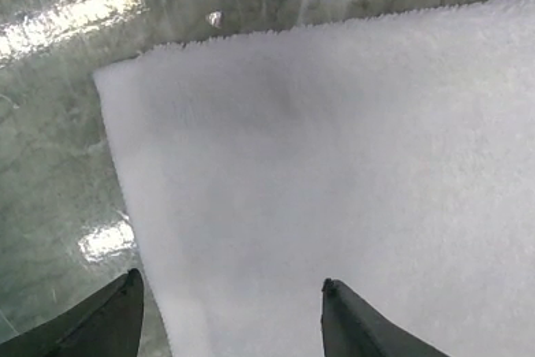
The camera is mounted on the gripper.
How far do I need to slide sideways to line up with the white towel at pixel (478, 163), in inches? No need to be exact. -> 4 inches right
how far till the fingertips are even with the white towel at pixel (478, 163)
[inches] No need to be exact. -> 4 inches
